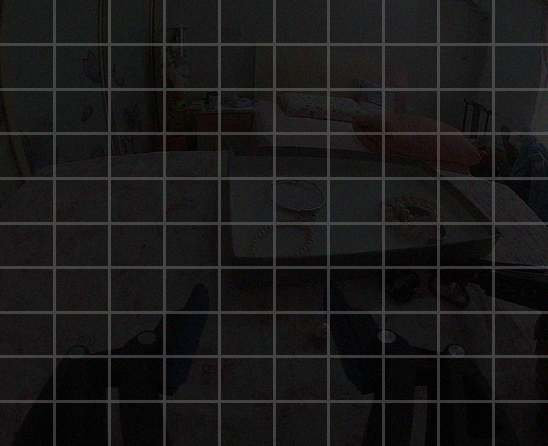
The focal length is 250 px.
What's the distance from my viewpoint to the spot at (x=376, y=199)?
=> 30.9 cm.
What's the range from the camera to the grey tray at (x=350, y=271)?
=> 19.3 cm.
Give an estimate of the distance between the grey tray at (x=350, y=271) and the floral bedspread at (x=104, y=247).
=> 22.8 cm.
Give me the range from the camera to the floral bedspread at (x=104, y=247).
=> 20.5 cm.
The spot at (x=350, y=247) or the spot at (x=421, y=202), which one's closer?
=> The spot at (x=350, y=247).
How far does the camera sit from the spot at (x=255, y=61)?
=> 181.9 cm.
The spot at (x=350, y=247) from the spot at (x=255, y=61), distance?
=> 212.2 cm.
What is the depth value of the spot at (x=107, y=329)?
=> 14.2 cm.
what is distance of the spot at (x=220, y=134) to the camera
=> 185.6 cm.
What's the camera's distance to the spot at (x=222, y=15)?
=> 152.8 cm.
